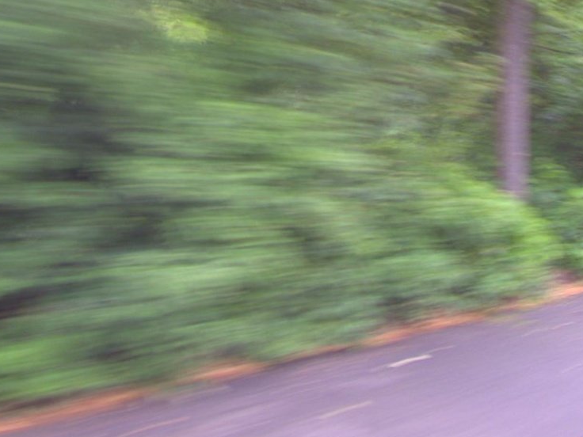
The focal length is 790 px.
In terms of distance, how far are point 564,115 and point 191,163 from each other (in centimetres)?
746

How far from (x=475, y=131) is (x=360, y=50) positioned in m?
7.48

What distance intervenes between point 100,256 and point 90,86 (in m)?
0.98

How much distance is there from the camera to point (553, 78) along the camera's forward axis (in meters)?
11.4

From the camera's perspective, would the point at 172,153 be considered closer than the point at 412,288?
Yes

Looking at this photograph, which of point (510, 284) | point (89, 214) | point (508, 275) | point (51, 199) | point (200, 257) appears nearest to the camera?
point (51, 199)

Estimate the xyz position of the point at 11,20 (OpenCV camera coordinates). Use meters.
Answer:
(-1.45, -0.99, 3.85)

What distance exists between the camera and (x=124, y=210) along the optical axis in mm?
4738

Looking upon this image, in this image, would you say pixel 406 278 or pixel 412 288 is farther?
pixel 412 288

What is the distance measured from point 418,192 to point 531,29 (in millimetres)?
4530

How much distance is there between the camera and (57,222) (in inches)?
163

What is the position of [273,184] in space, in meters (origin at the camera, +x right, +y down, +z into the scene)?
(-0.13, -0.21, 4.94)

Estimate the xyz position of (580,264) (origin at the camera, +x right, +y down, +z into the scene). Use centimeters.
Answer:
(317, 47, 970)

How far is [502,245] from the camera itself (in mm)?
7972

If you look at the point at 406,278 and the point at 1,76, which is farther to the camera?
the point at 406,278

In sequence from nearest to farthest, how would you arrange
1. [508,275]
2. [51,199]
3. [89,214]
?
[51,199], [89,214], [508,275]

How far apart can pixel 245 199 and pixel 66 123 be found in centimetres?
108

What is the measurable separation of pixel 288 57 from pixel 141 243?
143 cm

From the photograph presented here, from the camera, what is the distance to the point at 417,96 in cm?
713

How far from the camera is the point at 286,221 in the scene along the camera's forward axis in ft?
17.4

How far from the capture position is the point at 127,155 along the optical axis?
13.6 ft

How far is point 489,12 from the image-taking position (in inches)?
431

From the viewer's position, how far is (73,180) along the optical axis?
4.40 meters
